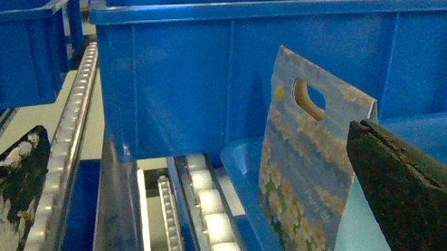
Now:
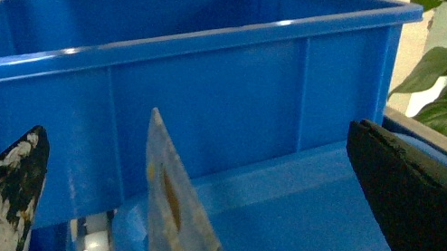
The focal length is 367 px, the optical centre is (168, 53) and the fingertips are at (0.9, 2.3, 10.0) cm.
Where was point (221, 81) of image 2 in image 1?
[319, 44]
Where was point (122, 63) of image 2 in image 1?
[245, 18]
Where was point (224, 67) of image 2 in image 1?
[323, 32]
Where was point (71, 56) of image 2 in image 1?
[205, 8]
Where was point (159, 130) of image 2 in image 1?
[291, 57]
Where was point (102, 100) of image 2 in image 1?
[222, 49]
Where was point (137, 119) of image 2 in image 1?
[246, 70]
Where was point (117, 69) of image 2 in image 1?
[236, 24]
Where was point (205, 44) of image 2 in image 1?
[312, 9]
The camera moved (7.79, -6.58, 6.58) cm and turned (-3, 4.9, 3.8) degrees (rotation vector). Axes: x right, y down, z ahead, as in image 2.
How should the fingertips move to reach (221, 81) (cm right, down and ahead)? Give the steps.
Match in image 1: (319, 44)
Lens distortion: small
Corrected for the turn = (319, 44) rotated by (3, -4.9, -3.8) degrees = (282, 17)
Disparity in y = 17 - 81 = -64 px
Pixels from centre = 17 - 53 = -36 px
Depth = (focal length · move down - pixels from centre · move ahead) / disparity = (367 · (-6.58) - (-36) · 6.58) / (-64) = (-2414.86 - (-236.88)) / (-64) = -2177.98 / (-64) = 34.0 cm
Right of the camera = (x - centre x) · depth / focal length = (221 - 168) · 34.0 / 367 = 4.9 cm
Down from the camera = (y - centre y) · depth / focal length = (81 - 53) · 34.0 / 367 = 2.6 cm
Offset = (right, down, depth) - fingertips = (4.9, 2.6, 34.0) - (0.9, 2.3, 10.0) = (4.0, 0.3, 24.0) cm
Between the fingers? no
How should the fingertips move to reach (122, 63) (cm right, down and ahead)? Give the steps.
Match in image 1: (245, 18)
Lens distortion: small
Corrected for the turn = (245, 18) rotated by (3, -4.9, -3.8) degrees = (210, -5)
Disparity in x = 210 - 122 = 88 px
Pixels from centre = 210 - 168 = 42 px
Depth = (focal length · move right - pixels from centre · move ahead) / disparity = (367 · 7.79 - 42 · 6.58) / 88 = (2858.93 - 276.36) / 88 = 2582.57 / 88 = 29.3 cm
Right of the camera = (x - centre x) · depth / focal length = (122 - 168) · 29.3 / 367 = -3.7 cm
Down from the camera = (y - centre y) · depth / focal length = (63 - 53) · 29.3 / 367 = 0.8 cm
Offset = (right, down, depth) - fingertips = (-3.7, 0.8, 29.3) - (0.9, 2.3, 10.0) = (-4.6, -1.5, 19.3) cm
Between the fingers? no
